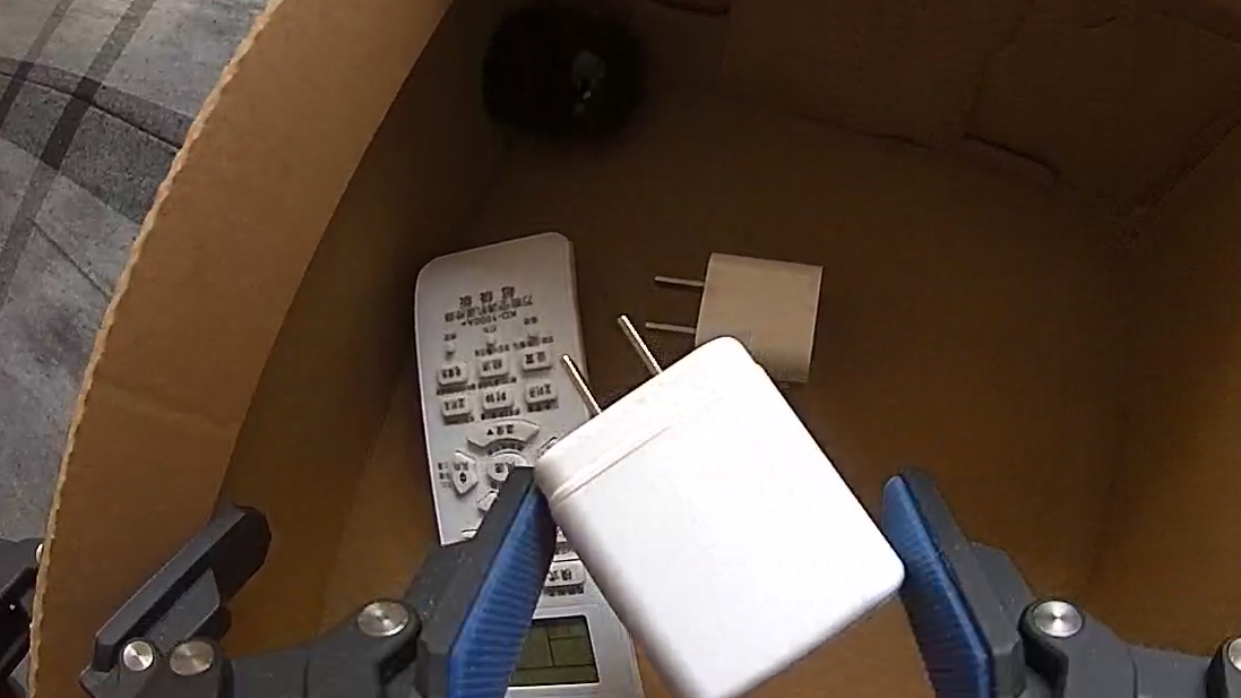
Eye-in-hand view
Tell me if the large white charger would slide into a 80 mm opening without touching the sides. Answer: Yep.
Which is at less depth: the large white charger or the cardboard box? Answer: The large white charger.
